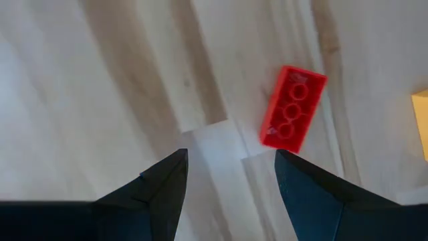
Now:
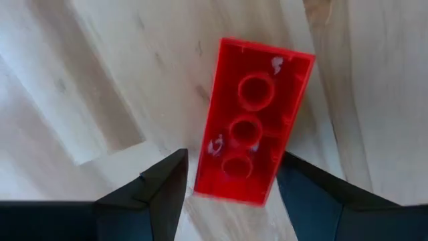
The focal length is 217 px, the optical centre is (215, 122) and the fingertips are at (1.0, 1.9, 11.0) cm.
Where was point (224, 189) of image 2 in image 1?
[278, 143]
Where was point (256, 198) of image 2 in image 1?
[294, 148]
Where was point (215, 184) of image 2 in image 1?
[273, 140]
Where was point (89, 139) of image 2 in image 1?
[194, 117]
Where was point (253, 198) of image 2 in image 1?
[293, 148]
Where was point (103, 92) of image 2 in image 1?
[209, 89]
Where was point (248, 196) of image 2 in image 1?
[290, 147]
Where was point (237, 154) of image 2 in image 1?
[286, 123]
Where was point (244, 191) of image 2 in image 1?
[288, 144]
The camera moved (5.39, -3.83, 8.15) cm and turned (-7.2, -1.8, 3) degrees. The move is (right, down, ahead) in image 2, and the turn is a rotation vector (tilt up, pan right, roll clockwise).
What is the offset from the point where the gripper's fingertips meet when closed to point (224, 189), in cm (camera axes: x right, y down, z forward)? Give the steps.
Match in image 1: (278, 143)
Lens distortion: small
Corrected for the turn = (278, 143) rotated by (7.2, 1.8, -3) degrees = (286, 112)
Parallax in y = 112 − 189 = -77 px
Pixels from centre = 112 − 122 = -10 px
Depth = (focal length × move down − pixels from centre × move ahead) / parallax = (217 × (-3.83) − (-10) × 8.15) / (-77) = (-831.11 − (-81.5)) / (-77) = -749.61 / (-77) = 9.7 cm
Right of the camera = (x − centre x) × depth / focal length = (224 − 215) × 9.7 / 217 = 0.4 cm
Down from the camera = (y − centre y) × depth / focal length = (189 − 122) × 9.7 / 217 = 3.0 cm
From the fingertips = (right, down, depth) − fingertips = (0.4, 3.0, 9.7) − (1.0, 1.9, 11.0) = (-0.6, 1.1, -1.3) cm
Between the fingers? yes
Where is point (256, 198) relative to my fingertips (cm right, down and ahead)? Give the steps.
Match in image 1: (294, 148)
Lens distortion: small
Corrected for the turn = (294, 148) rotated by (7.2, 1.8, -3) degrees = (302, 116)
Parallax in y = 116 − 198 = -82 px
Pixels from centre = 116 − 122 = -6 px
Depth = (focal length × move down − pixels from centre × move ahead) / parallax = (217 × (-3.83) − (-6) × 8.15) / (-82) = (-831.11 − (-48.9)) / (-82) = -782.21 / (-82) = 9.5 cm
Right of the camera = (x − centre x) × depth / focal length = (256 − 215) × 9.5 / 217 = 1.8 cm
Down from the camera = (y − centre y) × depth / focal length = (198 − 122) × 9.5 / 217 = 3.3 cm
From the fingertips = (right, down, depth) − fingertips = (1.8, 3.3, 9.5) − (1.0, 1.9, 11.0) = (0.8, 1.4, -1.5) cm
Between the fingers? yes
